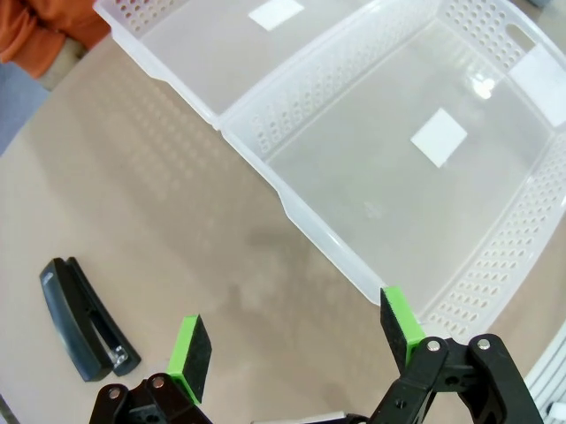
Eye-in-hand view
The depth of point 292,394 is 23.8 centimeters.
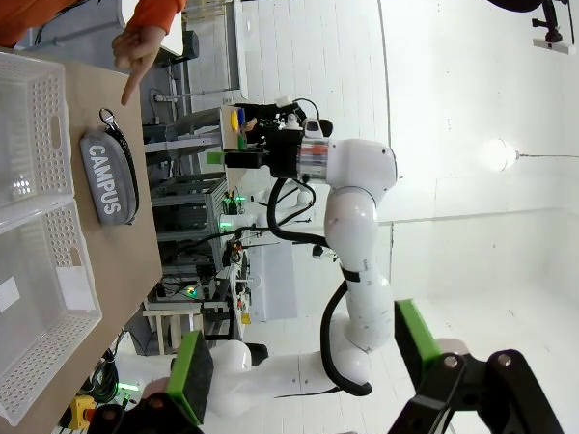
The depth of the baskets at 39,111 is 43.7 centimeters.
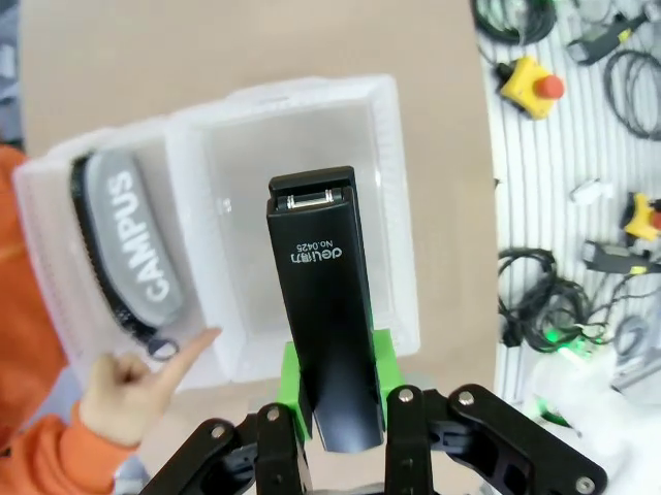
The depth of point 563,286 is 62.5 centimeters.
